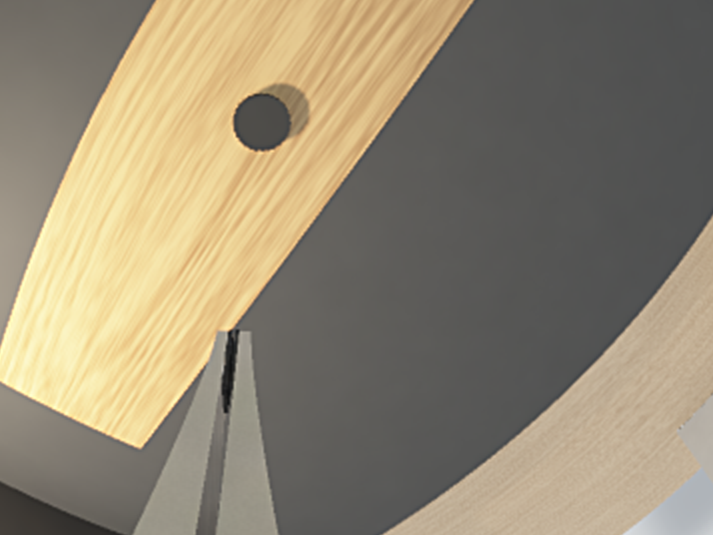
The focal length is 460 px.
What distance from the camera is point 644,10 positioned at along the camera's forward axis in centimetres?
35.5

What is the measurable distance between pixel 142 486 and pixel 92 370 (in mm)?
222

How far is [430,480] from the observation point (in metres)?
0.62

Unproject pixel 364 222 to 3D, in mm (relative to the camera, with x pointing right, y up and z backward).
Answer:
(7, 39, -400)

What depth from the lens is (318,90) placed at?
335mm

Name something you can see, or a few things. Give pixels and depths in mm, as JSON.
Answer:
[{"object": "cap", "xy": [262, 122], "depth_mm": 326}]

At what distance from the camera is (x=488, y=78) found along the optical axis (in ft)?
1.18

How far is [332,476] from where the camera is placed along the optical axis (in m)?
0.57

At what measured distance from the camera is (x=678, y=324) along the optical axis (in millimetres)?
1827

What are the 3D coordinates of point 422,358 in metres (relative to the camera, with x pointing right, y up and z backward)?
(0.074, -0.098, -0.493)

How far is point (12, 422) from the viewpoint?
1.421 ft

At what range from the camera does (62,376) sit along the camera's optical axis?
41.1cm
